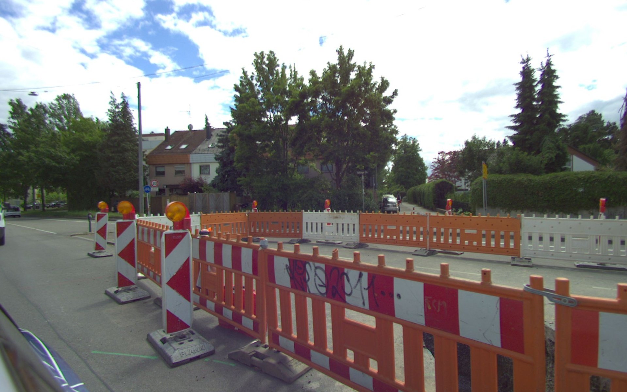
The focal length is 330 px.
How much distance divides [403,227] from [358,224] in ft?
4.80

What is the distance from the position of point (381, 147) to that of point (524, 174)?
788 cm

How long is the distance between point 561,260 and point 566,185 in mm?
8465

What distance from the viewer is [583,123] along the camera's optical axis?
65.3 meters

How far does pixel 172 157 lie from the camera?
40102 millimetres

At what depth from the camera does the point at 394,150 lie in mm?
21636

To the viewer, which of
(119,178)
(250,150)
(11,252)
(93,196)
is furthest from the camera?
(93,196)

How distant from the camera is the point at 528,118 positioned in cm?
1921

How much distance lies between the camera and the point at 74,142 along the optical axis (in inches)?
1563

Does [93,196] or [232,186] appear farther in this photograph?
[93,196]

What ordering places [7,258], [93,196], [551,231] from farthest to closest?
[93,196], [7,258], [551,231]

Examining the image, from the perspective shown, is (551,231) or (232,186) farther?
(232,186)

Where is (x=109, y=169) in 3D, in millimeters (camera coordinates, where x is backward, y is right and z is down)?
(-36765, -22511, -2748)

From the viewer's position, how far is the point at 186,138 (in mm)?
44632

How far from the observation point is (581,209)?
1354 cm

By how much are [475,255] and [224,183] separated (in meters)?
21.3

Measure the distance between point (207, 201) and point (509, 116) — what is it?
2178 centimetres

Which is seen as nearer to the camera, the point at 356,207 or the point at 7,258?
the point at 7,258

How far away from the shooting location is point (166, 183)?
40118 millimetres

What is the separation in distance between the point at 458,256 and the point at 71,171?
4279cm

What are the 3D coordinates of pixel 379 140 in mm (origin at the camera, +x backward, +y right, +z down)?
(-18785, 4117, -3048)

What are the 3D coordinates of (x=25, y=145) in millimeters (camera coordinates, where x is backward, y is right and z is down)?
(-43987, -38155, -6517)

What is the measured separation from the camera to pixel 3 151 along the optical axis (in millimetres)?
50907
